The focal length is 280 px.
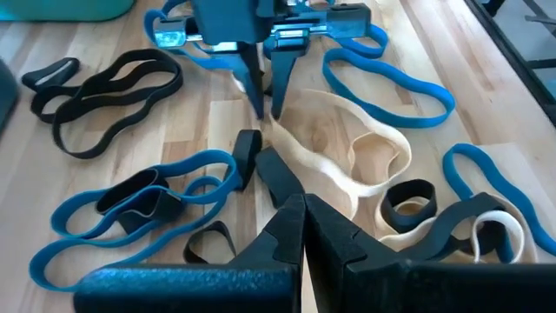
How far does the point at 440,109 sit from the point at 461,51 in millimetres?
110

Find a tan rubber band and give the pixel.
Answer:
(352, 156)

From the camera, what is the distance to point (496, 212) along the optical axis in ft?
0.665

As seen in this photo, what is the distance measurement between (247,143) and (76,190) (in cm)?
15.8

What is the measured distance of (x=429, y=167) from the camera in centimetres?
26.4

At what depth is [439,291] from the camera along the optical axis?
0.036 metres

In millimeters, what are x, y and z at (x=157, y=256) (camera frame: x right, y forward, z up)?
(-97, 221, -77)

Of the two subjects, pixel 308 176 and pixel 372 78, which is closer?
pixel 308 176

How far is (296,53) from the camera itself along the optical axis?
23.3 cm

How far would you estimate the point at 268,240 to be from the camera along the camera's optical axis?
0.068m

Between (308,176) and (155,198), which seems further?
(308,176)

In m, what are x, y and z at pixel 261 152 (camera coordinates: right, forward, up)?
(-0.017, 0.253, 0.006)

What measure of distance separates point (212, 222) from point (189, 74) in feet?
0.590

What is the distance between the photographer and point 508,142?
10.97 inches

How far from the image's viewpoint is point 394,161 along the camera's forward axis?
266 mm

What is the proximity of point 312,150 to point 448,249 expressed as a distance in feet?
0.448

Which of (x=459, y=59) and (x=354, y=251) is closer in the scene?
(x=354, y=251)

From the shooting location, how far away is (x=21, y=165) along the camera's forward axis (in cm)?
26.1
